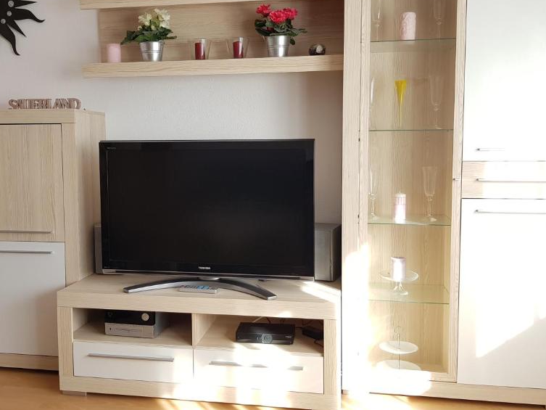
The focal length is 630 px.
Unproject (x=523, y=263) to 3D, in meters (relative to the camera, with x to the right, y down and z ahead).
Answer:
(1.07, 0.25, 2.74)

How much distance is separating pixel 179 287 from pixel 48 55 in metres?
1.51

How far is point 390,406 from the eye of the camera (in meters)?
2.82

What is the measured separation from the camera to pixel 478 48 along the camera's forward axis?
2656mm

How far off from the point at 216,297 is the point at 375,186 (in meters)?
0.92

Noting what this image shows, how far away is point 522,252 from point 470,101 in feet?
2.24

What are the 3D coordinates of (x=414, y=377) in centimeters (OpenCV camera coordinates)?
(64, 78, 288)

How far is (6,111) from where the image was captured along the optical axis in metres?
3.03

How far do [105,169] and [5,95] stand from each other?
3.06 ft

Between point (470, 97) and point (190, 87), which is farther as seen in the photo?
point (190, 87)

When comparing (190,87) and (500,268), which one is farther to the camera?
(190,87)

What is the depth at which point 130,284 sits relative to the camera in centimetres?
301

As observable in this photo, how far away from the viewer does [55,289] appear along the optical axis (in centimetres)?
309

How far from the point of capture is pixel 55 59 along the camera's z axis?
3.39m

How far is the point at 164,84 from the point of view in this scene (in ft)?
10.9

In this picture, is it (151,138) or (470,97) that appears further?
(151,138)

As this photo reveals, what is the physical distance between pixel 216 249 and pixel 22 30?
1673 millimetres

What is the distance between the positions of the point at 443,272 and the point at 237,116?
1.29 m

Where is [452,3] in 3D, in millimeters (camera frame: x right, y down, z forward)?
(757, -854, 2689)

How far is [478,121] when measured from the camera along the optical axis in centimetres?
269

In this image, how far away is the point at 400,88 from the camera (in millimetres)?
2877
